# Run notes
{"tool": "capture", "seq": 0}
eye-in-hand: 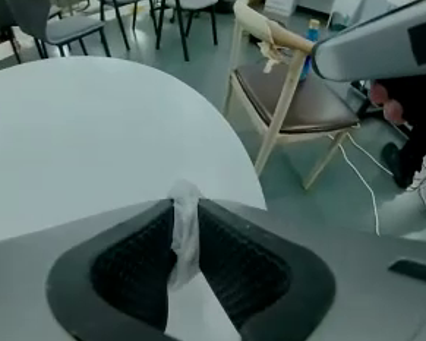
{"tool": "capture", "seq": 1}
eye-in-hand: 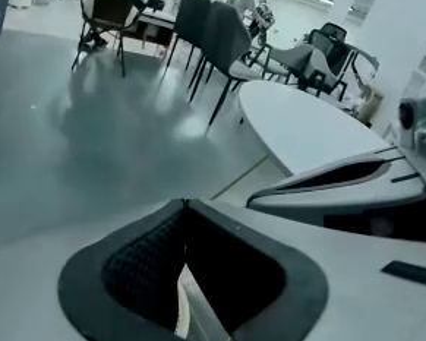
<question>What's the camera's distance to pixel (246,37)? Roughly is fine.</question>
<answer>46 inches</answer>
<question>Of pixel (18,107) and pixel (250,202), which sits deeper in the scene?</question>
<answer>pixel (18,107)</answer>
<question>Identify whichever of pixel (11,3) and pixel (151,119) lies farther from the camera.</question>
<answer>pixel (11,3)</answer>
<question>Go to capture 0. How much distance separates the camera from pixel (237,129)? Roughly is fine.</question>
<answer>49 inches</answer>
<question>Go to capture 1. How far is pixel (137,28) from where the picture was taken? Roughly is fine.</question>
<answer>87 inches</answer>
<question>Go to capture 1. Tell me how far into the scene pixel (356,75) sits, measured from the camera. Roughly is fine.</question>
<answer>110 inches</answer>
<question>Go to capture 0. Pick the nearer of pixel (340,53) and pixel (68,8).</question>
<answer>pixel (340,53)</answer>
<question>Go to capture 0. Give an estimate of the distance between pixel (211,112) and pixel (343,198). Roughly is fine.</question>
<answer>40 inches</answer>
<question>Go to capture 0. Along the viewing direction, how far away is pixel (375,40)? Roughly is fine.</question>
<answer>4 inches</answer>
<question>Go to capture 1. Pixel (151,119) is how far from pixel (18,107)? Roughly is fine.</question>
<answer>32 inches</answer>
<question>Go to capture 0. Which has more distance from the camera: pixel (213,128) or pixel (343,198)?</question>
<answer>pixel (343,198)</answer>
